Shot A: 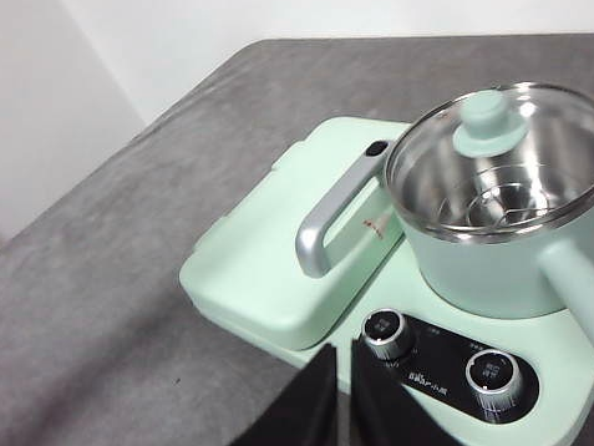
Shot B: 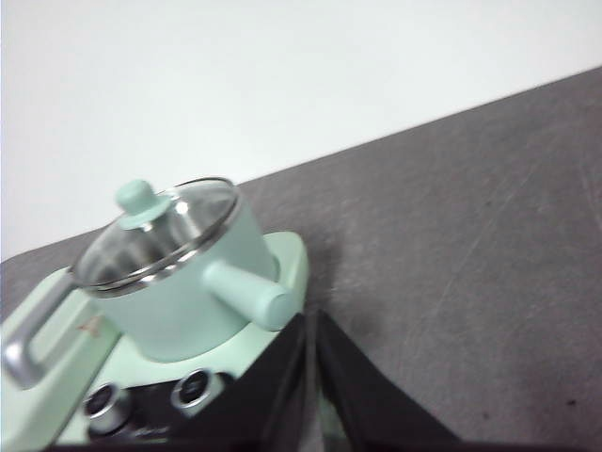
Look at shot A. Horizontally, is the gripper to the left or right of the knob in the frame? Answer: Left.
